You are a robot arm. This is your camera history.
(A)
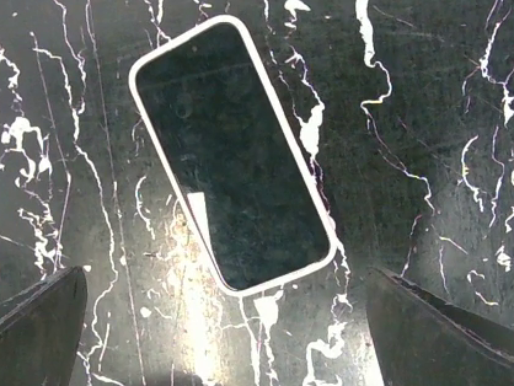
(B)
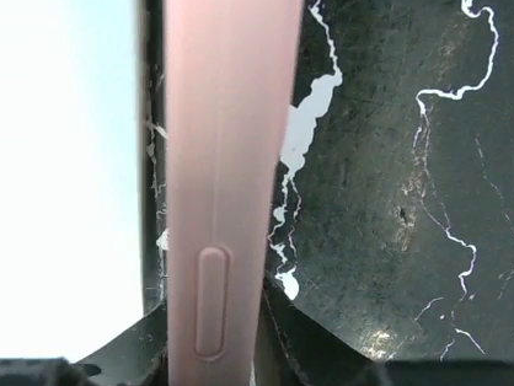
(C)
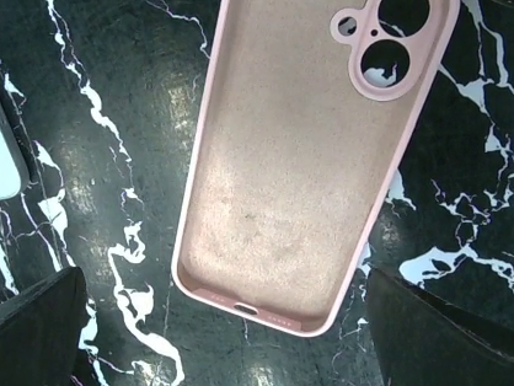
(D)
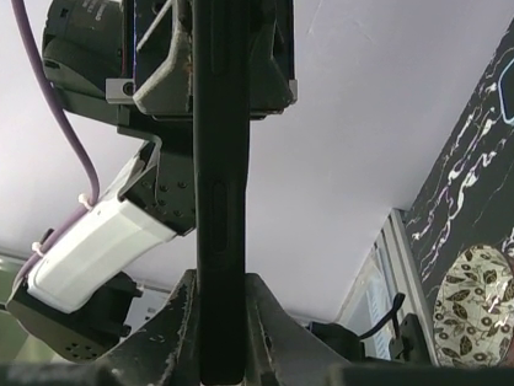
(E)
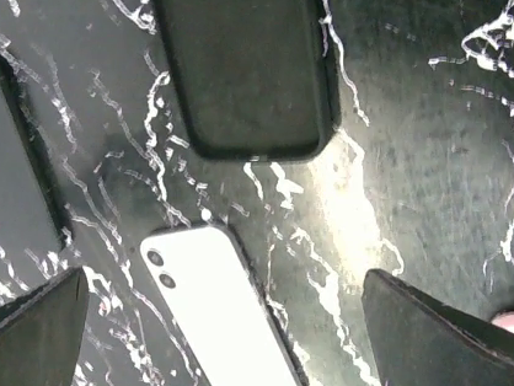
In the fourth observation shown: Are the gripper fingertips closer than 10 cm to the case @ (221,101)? yes
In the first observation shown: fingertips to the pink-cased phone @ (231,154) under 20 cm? yes
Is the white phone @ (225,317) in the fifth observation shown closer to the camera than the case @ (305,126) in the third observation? no
